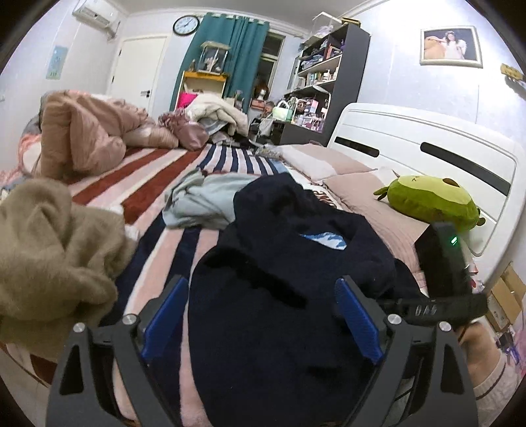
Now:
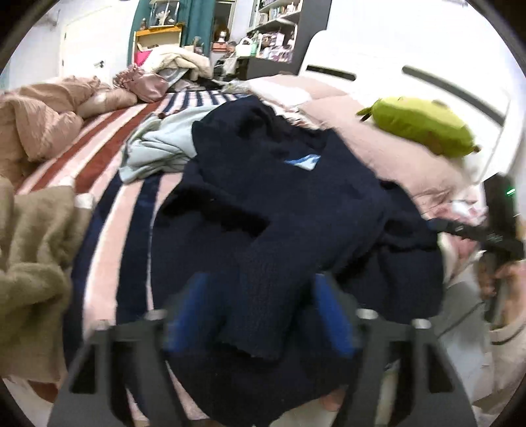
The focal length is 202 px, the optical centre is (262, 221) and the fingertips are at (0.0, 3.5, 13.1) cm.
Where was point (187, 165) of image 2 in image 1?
[228, 228]
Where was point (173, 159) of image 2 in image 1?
[213, 218]
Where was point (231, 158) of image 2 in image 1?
[264, 229]
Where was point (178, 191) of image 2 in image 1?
[218, 249]
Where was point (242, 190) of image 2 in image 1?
[272, 258]
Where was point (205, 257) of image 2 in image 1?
[234, 305]
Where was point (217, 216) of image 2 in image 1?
[248, 275]
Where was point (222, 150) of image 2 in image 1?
[258, 222]
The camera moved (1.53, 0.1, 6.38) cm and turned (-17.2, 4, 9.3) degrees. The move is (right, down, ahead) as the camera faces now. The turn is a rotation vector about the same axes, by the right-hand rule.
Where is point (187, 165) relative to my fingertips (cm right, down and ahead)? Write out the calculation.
In image 1: (228, 228)
Lens distortion: too large to triangulate
Depth ~ 24.4 cm
Right of the camera ~ -9.7 cm
Down from the camera ~ -7.4 cm
Offset = (right, down, depth) - fingertips = (-9.7, -7.4, 24.4) - (0.0, 3.5, 13.1) = (-9.7, -10.9, 11.3) cm
Between the fingers? no
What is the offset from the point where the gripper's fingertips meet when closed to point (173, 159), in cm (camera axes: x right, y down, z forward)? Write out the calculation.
In image 1: (213, 218)
Lens distortion: too large to triangulate
Depth ~ 30.3 cm
Right of the camera ~ -14.8 cm
Down from the camera ~ -10.5 cm
Offset = (right, down, depth) - fingertips = (-14.8, -10.5, 30.3) - (0.0, 3.5, 13.1) = (-14.8, -14.0, 17.2) cm
Between the fingers? no
